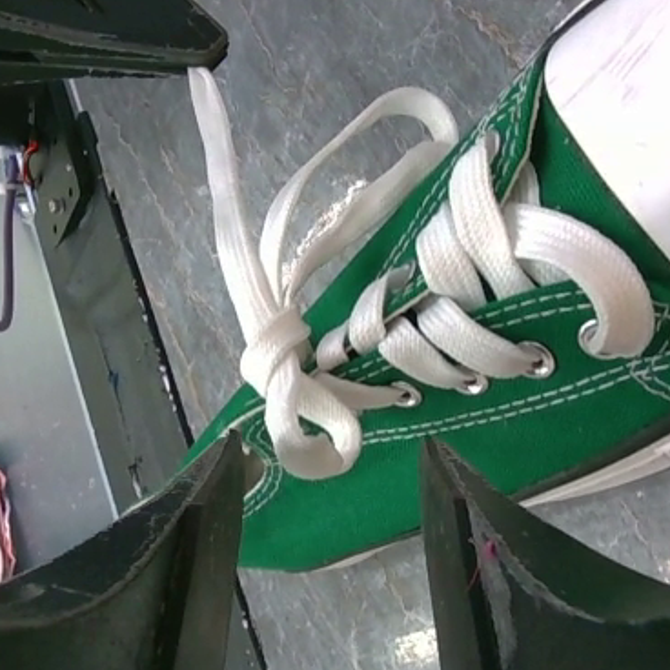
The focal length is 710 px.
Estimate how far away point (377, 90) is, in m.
0.24
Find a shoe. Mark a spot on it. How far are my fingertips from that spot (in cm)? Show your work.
Where the fingertips would meet: pixel (331, 456), depth ≈ 14.9 cm
Shoe: pixel (605, 281), depth ≈ 12.8 cm
Forward = object depth − fingertip depth = 12.8 − 14.9 = -2.1 cm
Right of the fingertips ≈ 4.9 cm
Down from the fingertips ≈ -3.4 cm
Total distance = √(forward² + right² + down²) = √((-2.1)² + 4.9² + (-3.4)²) = 6.3 cm
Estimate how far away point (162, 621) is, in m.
0.08
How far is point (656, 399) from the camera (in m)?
0.14
